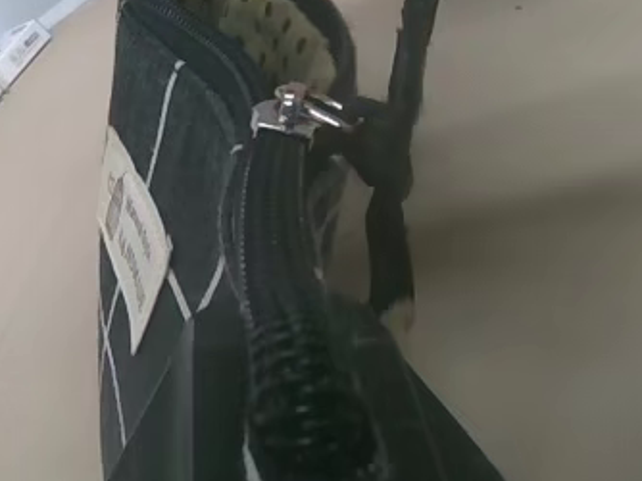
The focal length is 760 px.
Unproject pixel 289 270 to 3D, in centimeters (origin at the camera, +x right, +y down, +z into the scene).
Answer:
(-0.3, 0.3, 7.4)

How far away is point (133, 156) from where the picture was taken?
15.7cm

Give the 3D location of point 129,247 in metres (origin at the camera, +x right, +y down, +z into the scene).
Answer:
(-0.040, 0.001, 0.155)

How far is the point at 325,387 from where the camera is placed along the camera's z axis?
0.064m

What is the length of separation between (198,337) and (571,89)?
0.503ft

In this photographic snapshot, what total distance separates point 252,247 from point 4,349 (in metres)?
0.270

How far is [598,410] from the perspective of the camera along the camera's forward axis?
13.5 cm

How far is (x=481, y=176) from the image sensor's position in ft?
0.642

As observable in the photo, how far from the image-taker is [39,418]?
0.251 m

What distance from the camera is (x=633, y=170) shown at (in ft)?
0.556

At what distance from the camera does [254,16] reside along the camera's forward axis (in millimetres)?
153

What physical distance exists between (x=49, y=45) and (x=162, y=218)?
0.660 meters

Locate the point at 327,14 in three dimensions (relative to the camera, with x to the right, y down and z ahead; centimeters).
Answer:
(0.1, -4.4, 15.2)

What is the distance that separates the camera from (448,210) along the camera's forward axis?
193 millimetres

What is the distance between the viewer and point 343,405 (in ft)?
0.208

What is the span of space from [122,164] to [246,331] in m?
0.103

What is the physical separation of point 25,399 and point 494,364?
0.186 meters
